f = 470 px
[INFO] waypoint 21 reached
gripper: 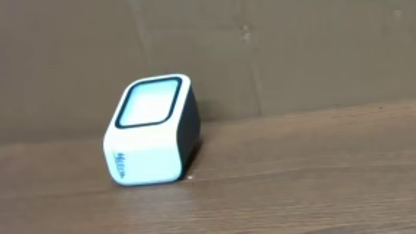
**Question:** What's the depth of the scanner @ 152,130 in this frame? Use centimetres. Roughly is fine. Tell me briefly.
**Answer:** About 54 cm from the camera.

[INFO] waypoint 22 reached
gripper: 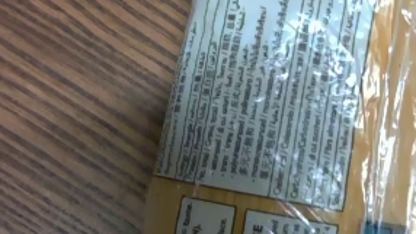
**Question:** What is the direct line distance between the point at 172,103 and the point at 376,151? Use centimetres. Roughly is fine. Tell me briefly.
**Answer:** About 4 cm apart.

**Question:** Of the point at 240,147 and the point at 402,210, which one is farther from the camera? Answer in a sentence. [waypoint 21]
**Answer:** The point at 240,147 is more distant.

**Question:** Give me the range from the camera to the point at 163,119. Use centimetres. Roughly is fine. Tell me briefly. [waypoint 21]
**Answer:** Roughly 54 cm from the viewpoint.

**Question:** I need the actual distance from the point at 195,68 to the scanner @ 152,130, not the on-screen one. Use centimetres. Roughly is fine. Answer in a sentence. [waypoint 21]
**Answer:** The distance is about 15 cm.

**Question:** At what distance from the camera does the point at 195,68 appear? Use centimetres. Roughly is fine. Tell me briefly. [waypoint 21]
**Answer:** 66 cm or so.

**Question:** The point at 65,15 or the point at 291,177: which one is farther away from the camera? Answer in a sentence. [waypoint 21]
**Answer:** The point at 65,15 is deeper.

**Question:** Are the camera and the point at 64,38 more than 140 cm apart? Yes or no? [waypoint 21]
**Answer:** no

